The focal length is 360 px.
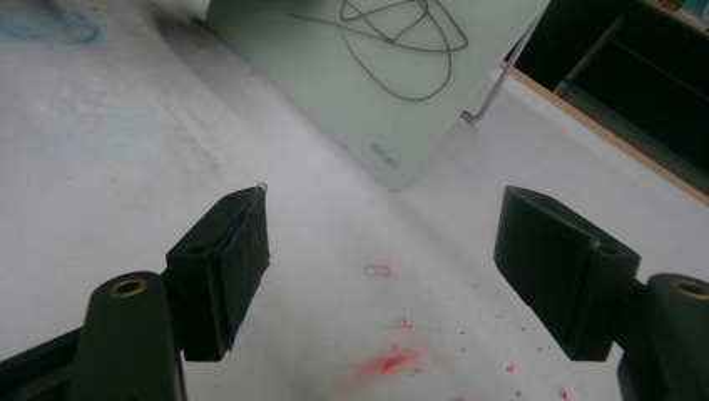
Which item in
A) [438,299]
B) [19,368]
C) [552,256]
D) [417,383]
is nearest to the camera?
[19,368]

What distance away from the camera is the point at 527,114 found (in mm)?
355

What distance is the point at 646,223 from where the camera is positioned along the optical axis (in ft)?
0.96

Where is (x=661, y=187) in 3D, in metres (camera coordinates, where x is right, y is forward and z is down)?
(0.293, 0.342, -0.013)

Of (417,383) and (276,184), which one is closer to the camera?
(417,383)

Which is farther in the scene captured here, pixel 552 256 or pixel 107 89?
pixel 107 89

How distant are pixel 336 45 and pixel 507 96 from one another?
22.0 centimetres

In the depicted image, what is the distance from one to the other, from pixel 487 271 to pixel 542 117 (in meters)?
0.23

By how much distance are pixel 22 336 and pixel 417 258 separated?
163 mm

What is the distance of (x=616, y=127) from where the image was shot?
1.26 meters

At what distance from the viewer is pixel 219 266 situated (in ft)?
0.23

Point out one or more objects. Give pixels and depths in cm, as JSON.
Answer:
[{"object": "scribble", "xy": [402, 40], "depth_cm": 20.9}]

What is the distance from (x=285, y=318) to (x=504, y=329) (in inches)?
4.34

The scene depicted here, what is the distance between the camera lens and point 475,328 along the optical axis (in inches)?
7.00

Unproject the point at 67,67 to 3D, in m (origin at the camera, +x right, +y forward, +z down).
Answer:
(-0.161, 0.203, -0.076)

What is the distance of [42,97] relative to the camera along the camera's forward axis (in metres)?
0.18

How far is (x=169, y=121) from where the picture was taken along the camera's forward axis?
0.663 ft

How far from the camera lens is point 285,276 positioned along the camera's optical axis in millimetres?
164
